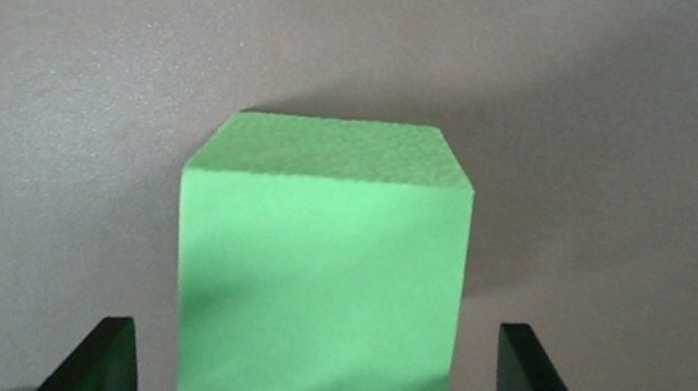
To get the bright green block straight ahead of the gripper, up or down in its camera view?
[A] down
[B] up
[B] up
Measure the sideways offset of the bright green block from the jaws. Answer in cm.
0.4 cm right
